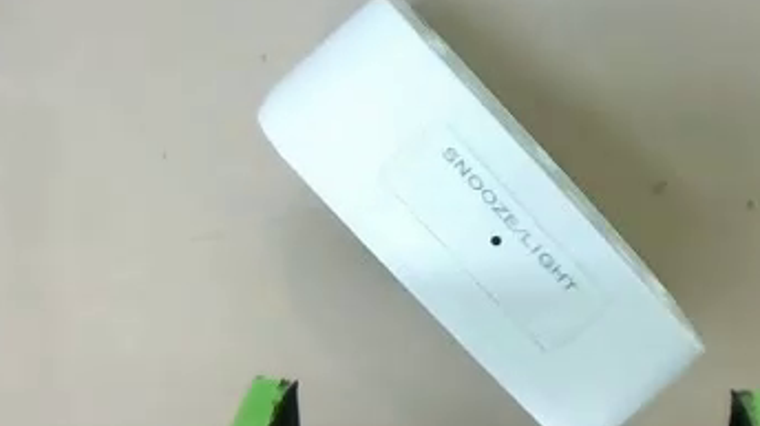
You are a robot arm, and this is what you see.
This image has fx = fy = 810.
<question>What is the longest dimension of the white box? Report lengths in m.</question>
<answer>0.123 m</answer>
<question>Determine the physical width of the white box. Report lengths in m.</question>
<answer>0.047 m</answer>
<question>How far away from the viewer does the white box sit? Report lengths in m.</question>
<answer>0.194 m</answer>
